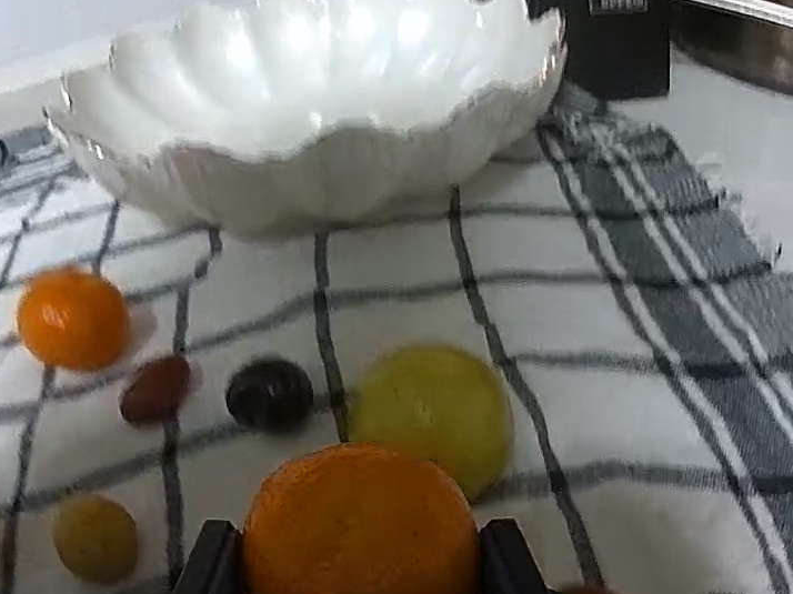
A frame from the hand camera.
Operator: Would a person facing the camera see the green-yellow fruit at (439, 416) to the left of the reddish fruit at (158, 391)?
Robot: yes
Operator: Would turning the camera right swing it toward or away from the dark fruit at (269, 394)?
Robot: away from
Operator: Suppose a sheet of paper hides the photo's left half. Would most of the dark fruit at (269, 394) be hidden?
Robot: yes
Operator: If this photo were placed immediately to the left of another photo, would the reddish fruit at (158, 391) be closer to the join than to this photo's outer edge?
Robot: no
